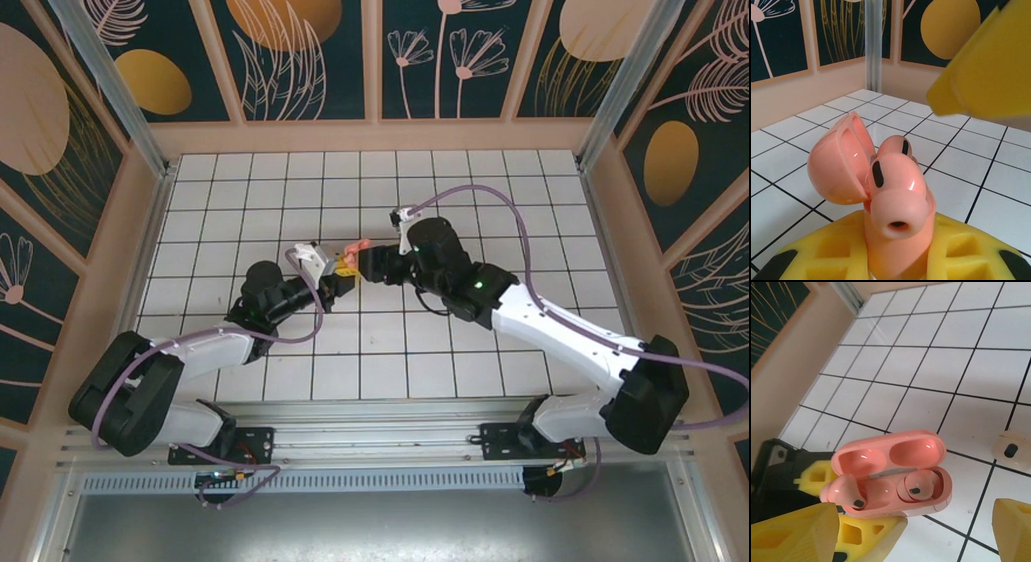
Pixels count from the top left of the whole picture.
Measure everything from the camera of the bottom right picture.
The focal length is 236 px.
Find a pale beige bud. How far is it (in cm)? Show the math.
Pixel: (1016, 450)
Opposite edges: (1008, 467), (1024, 435)
Span in the image = sqrt((1024 - 1008)^2 + (467 - 435)^2) = 36 px
Actual span ≈ 4.5 cm
Depth = focal length * actual span / span in the image = 236 * 4.5 / 36 = 29.5 cm
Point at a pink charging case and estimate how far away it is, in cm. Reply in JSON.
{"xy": [924, 505], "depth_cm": 11.8}
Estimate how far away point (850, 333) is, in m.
0.661
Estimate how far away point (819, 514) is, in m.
0.079
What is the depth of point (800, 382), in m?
0.670
